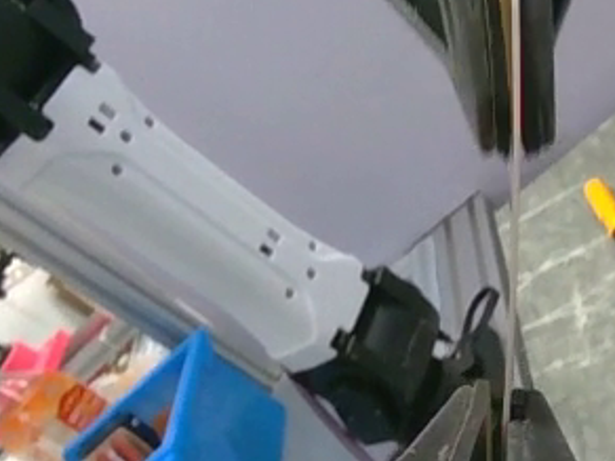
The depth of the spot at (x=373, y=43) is 0.78 m.
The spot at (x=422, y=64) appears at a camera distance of 0.79 m.
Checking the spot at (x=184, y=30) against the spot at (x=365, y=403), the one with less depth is the spot at (x=365, y=403).
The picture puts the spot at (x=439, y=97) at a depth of 0.81 m.
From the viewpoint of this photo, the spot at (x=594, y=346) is 0.59 m away.
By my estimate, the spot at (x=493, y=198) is 0.85 m from the camera.
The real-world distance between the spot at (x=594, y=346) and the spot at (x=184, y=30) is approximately 0.42 m.
